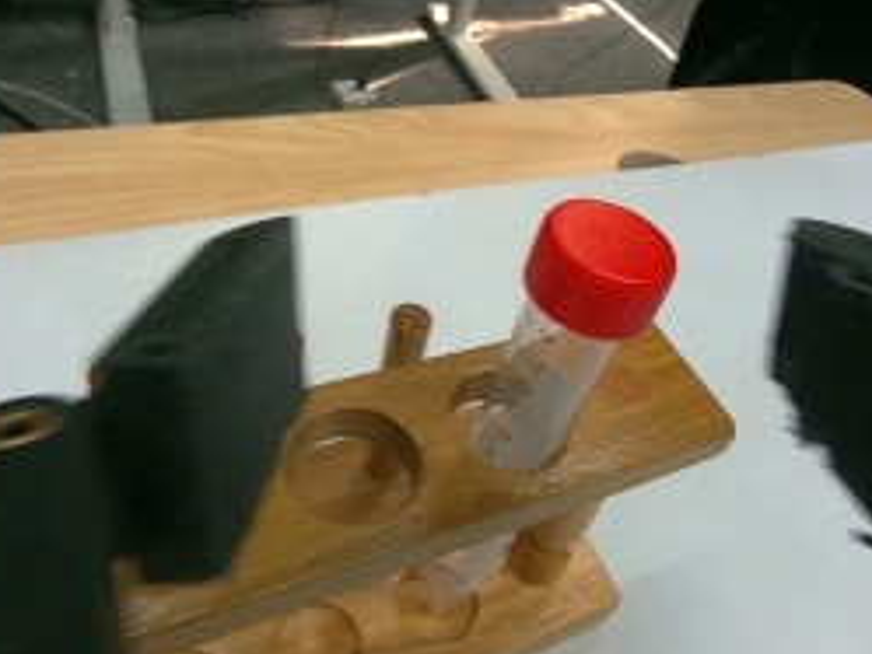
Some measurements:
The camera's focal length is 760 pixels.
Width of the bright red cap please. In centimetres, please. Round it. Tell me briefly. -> About 2 centimeters, judging by the image.
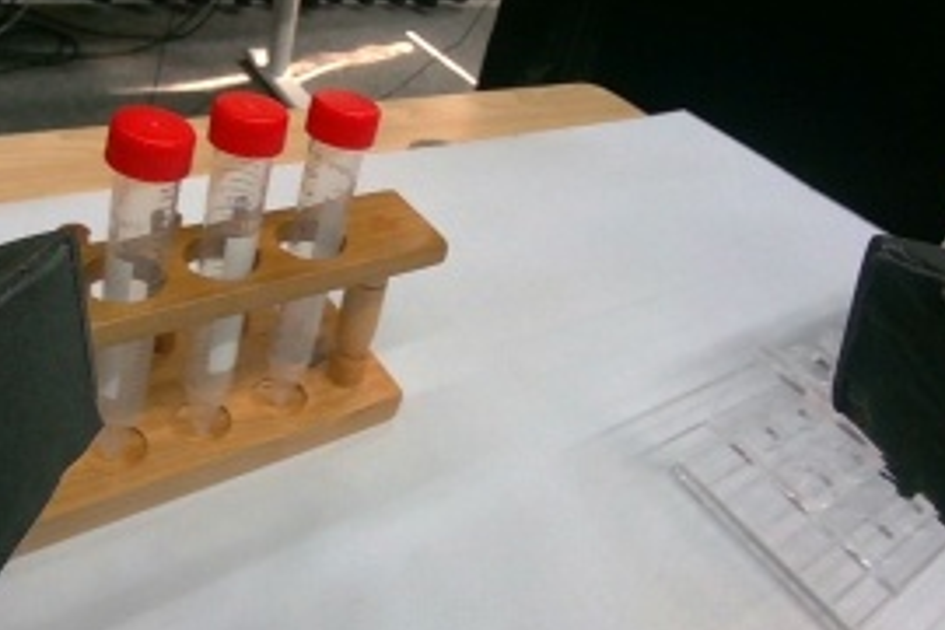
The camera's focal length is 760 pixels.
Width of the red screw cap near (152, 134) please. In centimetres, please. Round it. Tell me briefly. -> About 2 centimeters, judging by the image.
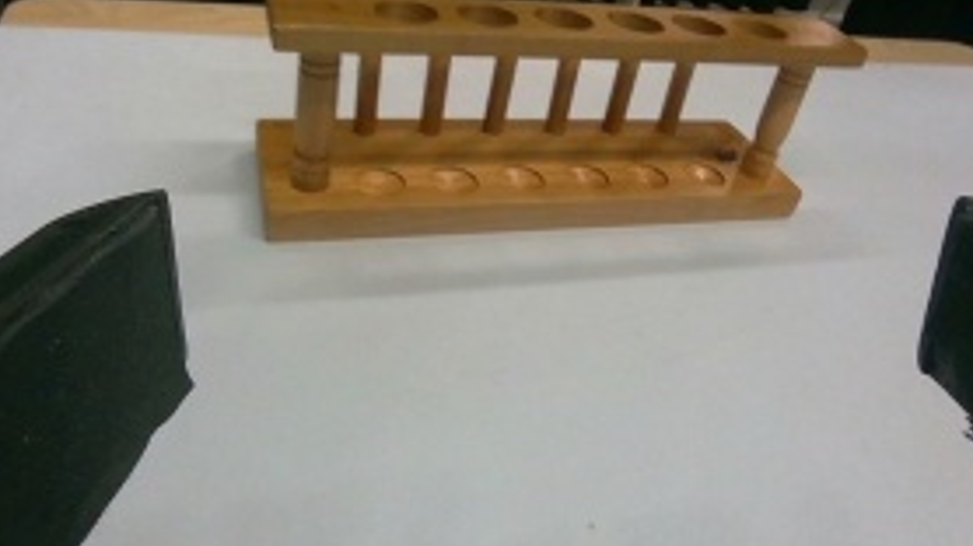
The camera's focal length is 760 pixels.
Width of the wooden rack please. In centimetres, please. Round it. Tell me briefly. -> About 9 centimeters, judging by the image.
